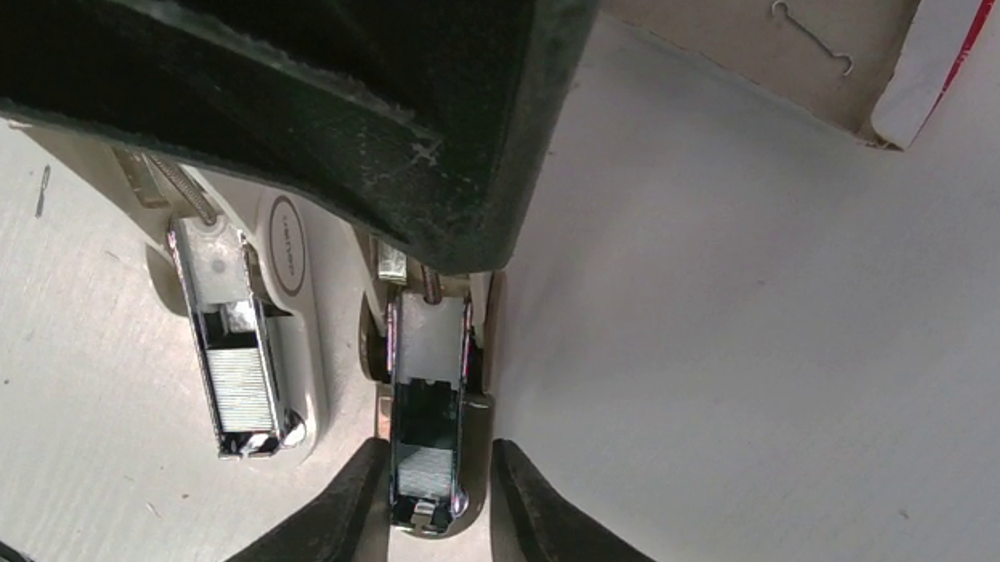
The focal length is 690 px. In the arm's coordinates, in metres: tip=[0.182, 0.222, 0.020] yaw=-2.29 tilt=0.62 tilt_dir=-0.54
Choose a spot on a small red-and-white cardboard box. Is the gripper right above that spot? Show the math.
Small red-and-white cardboard box: pixel (904, 28)
Spot straight below the gripper: (440, 452)
Offset right in the picture ~ 0.089 m
Offset up in the picture ~ 0.086 m
Picture right, in the arm's axes = (cos(yaw), sin(yaw)) = (cos(-2.29), sin(-2.29)) = (-0.659, -0.752)
Picture up, in the arm's axes = (-sin(yaw), cos(yaw)) = (0.752, -0.659)
Move = offset right * picture right + offset up * picture up = 0.089 * (-0.659, -0.752) + 0.086 * (0.752, -0.659) = (0.006, -0.124) m
Goal = tip + move = (0.182, 0.222) + (0.006, -0.124) = (0.188, 0.098) m
Length of the move = sqrt(0.006**2 + (-0.124)**2) = 0.124 m
Lined up (within 0.02 m)? 0.124 >= 0.02, so no
